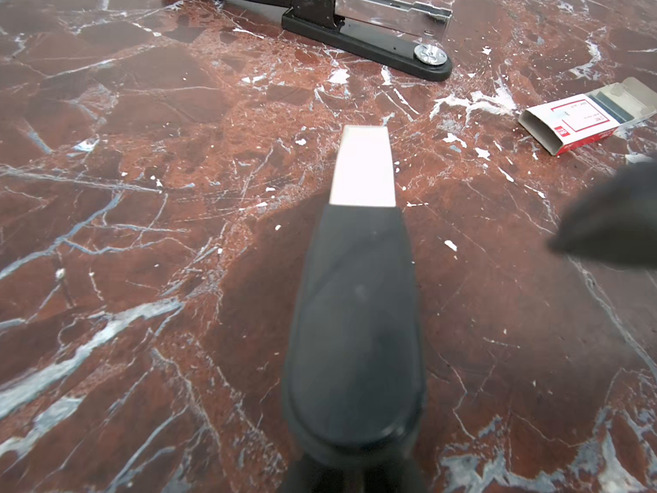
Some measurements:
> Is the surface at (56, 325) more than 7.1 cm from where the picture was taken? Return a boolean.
true
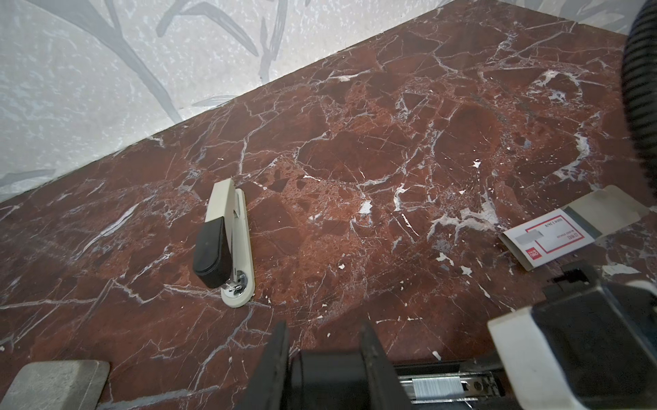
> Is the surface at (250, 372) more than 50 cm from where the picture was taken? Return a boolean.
false
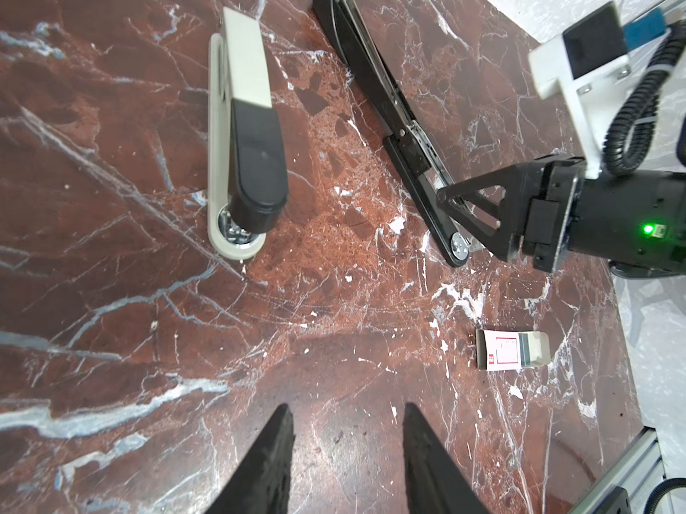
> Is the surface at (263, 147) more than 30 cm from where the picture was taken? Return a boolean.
false
